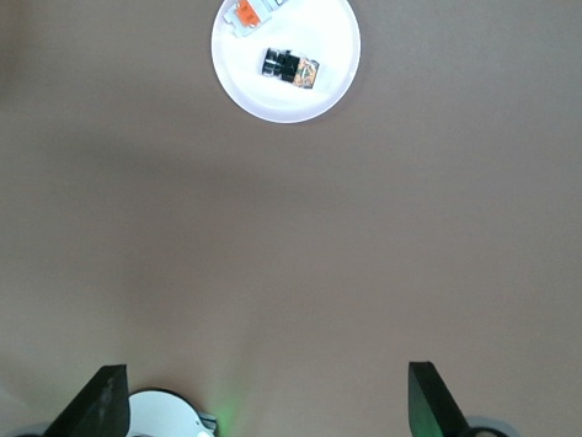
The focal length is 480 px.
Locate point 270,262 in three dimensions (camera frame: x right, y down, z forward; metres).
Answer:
(-0.030, 0.063, 0.691)

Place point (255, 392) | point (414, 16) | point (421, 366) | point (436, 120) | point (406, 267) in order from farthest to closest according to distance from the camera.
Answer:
1. point (255, 392)
2. point (406, 267)
3. point (436, 120)
4. point (414, 16)
5. point (421, 366)

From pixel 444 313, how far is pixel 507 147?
25.6 cm

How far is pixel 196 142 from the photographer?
638 mm

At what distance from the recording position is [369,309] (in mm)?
708

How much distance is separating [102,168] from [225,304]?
0.263 meters

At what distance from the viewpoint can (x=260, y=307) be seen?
2.348 feet

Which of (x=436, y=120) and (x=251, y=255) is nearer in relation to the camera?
(x=436, y=120)

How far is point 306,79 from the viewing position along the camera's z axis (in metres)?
0.597

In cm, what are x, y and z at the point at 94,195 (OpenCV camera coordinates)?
(-27.6, -3.3, 67.0)

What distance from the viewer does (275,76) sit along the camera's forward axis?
1.971ft

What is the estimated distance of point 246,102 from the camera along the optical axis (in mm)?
609

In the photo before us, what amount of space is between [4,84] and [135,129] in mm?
182

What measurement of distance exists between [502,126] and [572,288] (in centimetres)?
26.8

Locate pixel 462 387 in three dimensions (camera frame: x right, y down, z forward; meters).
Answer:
(0.267, 0.263, 0.746)

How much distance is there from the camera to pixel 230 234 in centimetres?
67.9

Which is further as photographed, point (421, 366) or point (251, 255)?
point (251, 255)

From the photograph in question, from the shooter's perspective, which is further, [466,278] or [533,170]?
[466,278]

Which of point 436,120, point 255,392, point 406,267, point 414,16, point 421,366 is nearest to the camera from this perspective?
point 421,366

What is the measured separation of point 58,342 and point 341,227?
1.571 ft

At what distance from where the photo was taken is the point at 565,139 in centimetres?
61.2

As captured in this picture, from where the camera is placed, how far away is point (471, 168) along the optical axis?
2.071 ft

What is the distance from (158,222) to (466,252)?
43.9 cm
